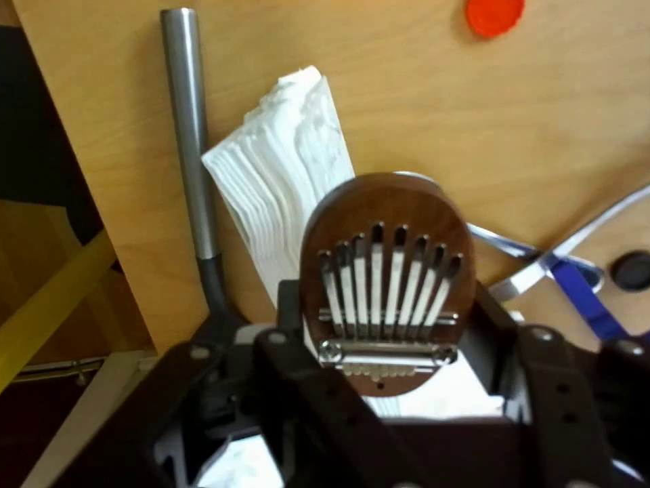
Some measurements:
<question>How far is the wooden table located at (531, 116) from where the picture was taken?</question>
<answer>32.9 centimetres.</answer>
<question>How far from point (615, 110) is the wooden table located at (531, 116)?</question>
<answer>4.9 centimetres.</answer>
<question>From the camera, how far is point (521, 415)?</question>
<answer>10.4 centimetres.</answer>
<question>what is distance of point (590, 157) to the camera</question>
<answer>33.9 centimetres.</answer>
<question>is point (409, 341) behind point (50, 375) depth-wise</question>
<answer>No.</answer>
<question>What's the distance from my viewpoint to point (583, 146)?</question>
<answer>33.6 centimetres.</answer>
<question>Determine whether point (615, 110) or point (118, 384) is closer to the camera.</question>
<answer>Point (615, 110).</answer>
